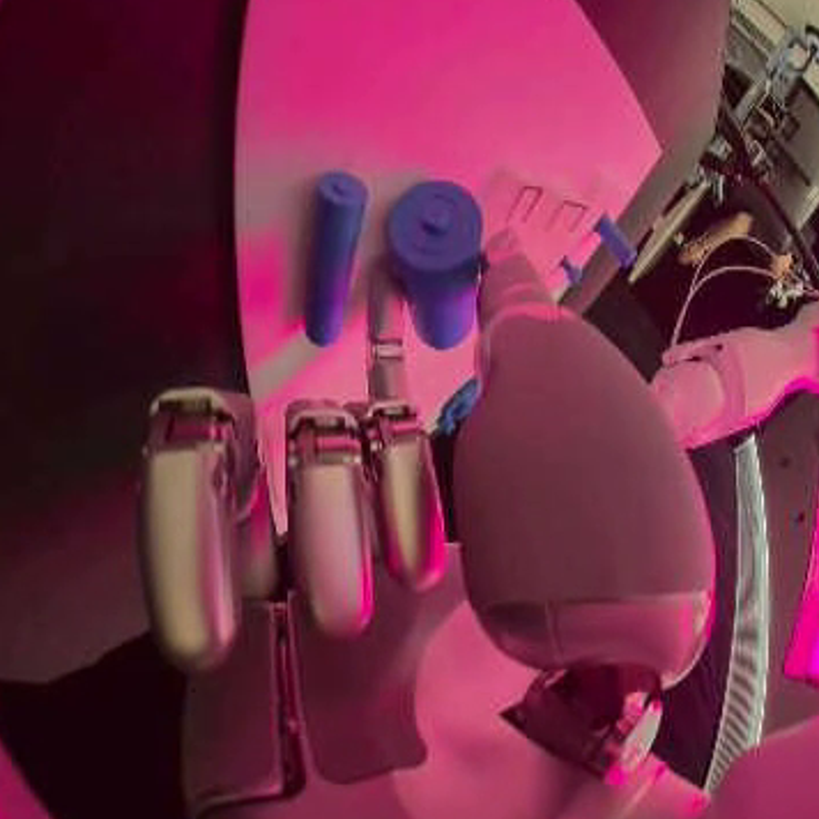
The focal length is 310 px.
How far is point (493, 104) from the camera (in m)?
0.101
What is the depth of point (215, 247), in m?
0.072
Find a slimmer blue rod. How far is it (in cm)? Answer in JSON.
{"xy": [334, 258], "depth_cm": 8.3}
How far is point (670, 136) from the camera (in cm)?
25.6
